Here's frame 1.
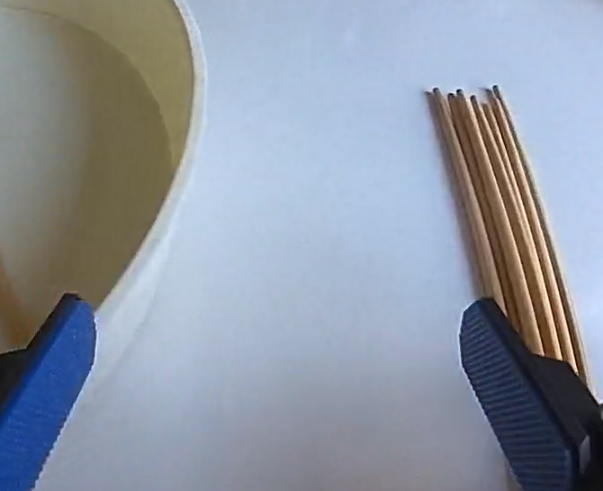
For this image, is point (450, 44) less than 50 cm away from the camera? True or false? True.
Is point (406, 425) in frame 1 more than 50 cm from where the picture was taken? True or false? False.
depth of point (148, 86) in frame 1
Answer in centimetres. 24.1 cm.
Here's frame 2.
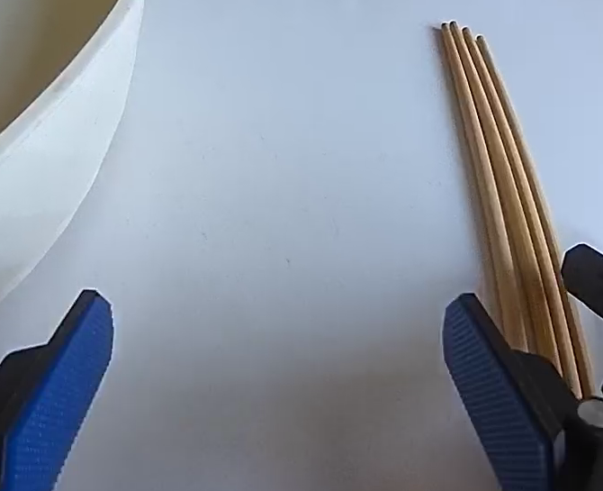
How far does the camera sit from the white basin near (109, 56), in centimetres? 12.4 cm.
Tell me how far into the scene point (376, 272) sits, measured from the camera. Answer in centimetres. 19.5 cm.
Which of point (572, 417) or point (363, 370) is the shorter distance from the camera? Point (572, 417).
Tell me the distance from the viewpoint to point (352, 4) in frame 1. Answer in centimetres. 34.2 cm.
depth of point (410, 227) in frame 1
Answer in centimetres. 25.5 cm.
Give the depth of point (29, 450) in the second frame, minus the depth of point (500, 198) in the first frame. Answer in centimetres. -18.6 cm.
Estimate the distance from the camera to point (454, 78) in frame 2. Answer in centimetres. 25.0 cm.
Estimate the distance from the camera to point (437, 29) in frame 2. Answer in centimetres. 27.2 cm.
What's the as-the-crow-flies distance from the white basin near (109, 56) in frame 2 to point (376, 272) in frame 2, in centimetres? 11.6 cm.
